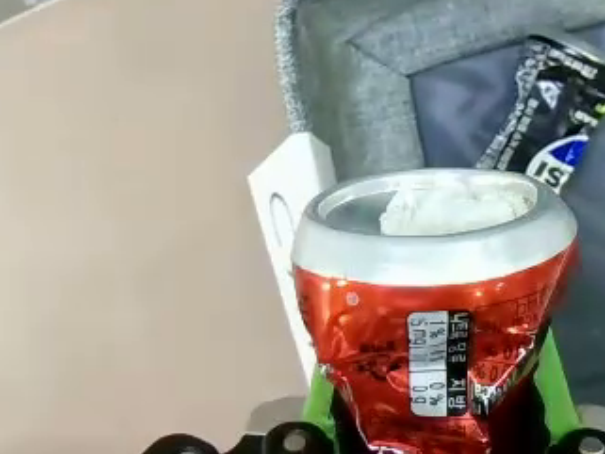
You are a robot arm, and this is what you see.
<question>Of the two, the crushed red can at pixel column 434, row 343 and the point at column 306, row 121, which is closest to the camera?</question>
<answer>the crushed red can at pixel column 434, row 343</answer>
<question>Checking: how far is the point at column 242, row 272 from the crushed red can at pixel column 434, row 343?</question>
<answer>293 millimeters</answer>
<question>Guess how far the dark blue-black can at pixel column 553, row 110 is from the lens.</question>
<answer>283 millimeters</answer>
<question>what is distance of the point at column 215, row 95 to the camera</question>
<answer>395 millimeters</answer>
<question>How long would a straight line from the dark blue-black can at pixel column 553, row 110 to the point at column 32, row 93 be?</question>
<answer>344 millimeters</answer>
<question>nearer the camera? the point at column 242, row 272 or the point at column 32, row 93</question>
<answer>the point at column 242, row 272</answer>
